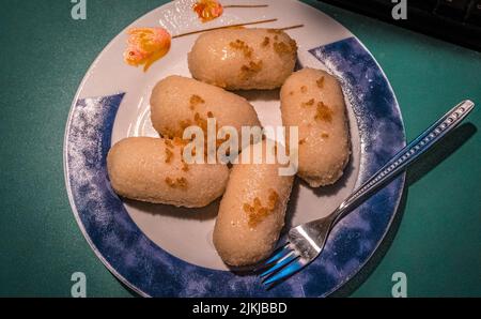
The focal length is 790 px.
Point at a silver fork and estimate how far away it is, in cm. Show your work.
Position in the image: (322, 228)
Edges: (264, 279), (471, 102)
Span in pixels = √((471 - 264)² + (279 - 102)²) = 272 px
True span ≈ 18.5 cm
Depth = focal length · true span / span in pixels = 790 · 18.5 / 272 = 53.7 cm
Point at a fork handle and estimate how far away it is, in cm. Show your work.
Position in the image: (405, 156)
Edges: (331, 217), (471, 102)
Span in pixels = √((471 - 331)² + (217 - 102)²) = 181 px
True span ≈ 12.5 cm
Depth = focal length · true span / span in pixels = 790 · 12.5 / 181 = 54.6 cm
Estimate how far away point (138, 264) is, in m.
0.524
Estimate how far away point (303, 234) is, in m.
0.534
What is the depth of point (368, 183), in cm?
53.9
